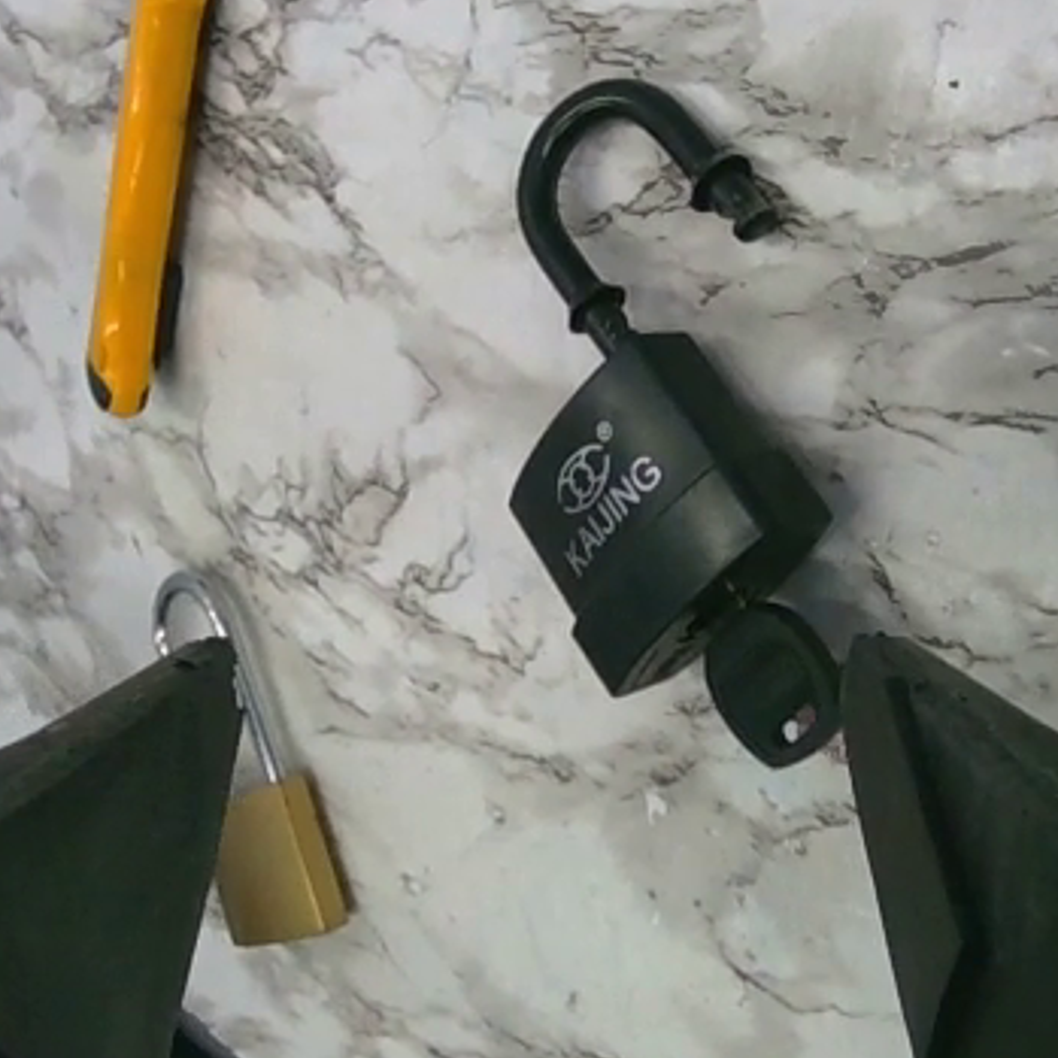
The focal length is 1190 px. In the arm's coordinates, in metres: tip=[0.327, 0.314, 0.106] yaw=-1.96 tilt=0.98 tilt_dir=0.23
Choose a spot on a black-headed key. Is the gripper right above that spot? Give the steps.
Black-headed key: pixel (774, 680)
Where the gripper would land: (890, 566)
Error right in the image ≈ -0.012 m
Error up in the image ≈ -0.019 m
Image right, in the arm's axes = (cos(yaw), sin(yaw)) = (cos(-1.96), sin(-1.96)) = (-0.379, -0.925)
Image up, in the arm's axes = (-sin(yaw), cos(yaw)) = (0.925, -0.379)
Move = error right × image right + error up × image up = -0.012 × (-0.379, -0.925) + (-0.019) × (0.925, -0.379) = (-0.013, 0.018) m
New position = tip + move = (0.327, 0.314) + (-0.013, 0.018) = (0.314, 0.332) m
Distance to move = √((-0.013)² + 0.018²) = 0.022 m
Lined up (within 0.02 m)? 0.022 ≥ 0.02, so no
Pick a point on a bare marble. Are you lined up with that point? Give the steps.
Bare marble: pixel (559, 992)
Where the gripper would land: (890, 566)
Error right in the image ≈ -0.090 m
Error up in the image ≈ -0.116 m
Image right, in the arm's axes = (cos(yaw), sin(yaw)) = (cos(-1.96), sin(-1.96)) = (-0.379, -0.925)
Image up, in the arm's axes = (-sin(yaw), cos(yaw)) = (0.925, -0.379)
Move = error right × image right + error up × image up = -0.090 × (-0.379, -0.925) + (-0.116) × (0.925, -0.379) = (-0.073, 0.127) m
New position = tip + move = (0.327, 0.314) + (-0.073, 0.127) = (0.254, 0.441) m
Distance to move = √((-0.073)² + 0.127²) = 0.146 m
Lined up (within 0.02 m)? 0.146 ≥ 0.02, so no
